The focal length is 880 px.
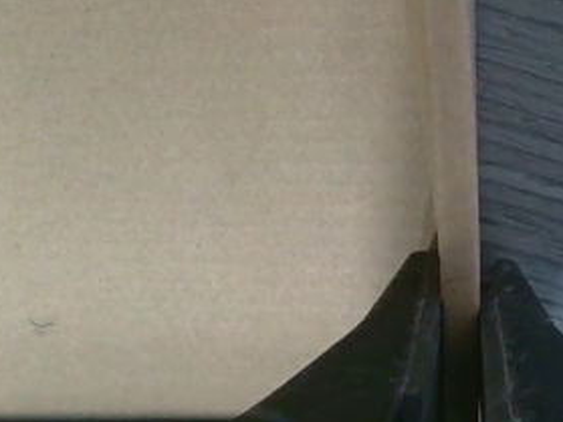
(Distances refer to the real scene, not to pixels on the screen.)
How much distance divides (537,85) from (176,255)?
0.072m

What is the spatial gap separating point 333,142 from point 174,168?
2.9cm

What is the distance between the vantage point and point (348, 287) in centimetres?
15.7

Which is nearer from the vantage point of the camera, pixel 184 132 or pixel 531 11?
pixel 531 11

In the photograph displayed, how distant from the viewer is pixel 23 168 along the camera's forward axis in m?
0.168

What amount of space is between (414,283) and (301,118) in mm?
37

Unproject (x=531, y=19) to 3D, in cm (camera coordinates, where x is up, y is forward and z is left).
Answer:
(2.9, 12.8, -3.8)

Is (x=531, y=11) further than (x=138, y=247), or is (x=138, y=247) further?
(x=138, y=247)

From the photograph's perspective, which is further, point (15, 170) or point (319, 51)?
point (15, 170)

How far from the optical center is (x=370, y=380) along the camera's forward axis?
91mm

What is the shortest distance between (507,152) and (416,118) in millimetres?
16

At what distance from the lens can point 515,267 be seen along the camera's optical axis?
134 millimetres

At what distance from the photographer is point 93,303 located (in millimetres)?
175

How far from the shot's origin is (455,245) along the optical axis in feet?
0.420

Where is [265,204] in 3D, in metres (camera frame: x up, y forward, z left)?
(0.001, 0.156, 0.002)

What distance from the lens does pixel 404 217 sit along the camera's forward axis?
148mm

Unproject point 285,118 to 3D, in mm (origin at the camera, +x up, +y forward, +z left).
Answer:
(16, 148, -1)

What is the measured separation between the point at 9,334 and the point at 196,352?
38 millimetres

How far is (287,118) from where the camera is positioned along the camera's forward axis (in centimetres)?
14.8

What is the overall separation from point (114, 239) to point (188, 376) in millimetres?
30

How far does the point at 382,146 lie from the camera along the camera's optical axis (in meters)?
0.144
